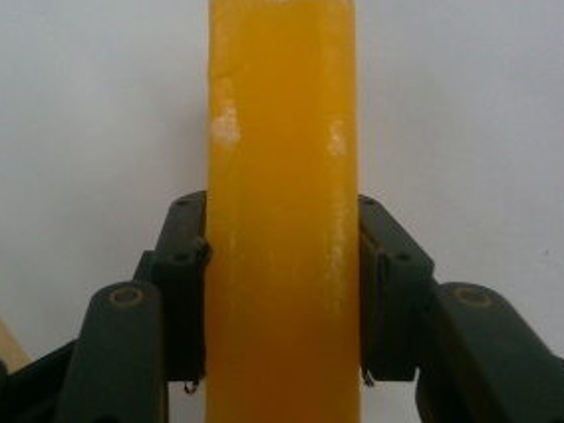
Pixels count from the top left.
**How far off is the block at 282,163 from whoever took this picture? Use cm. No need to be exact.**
7 cm.

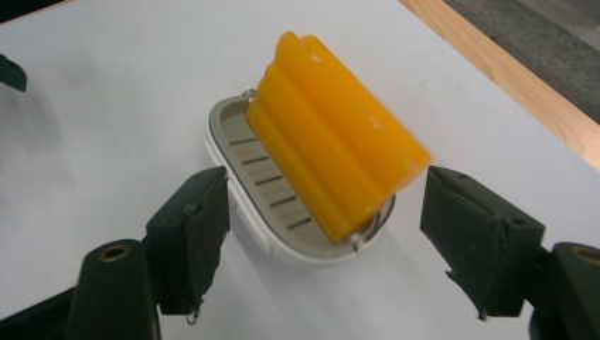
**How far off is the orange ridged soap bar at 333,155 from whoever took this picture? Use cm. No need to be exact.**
17 cm.

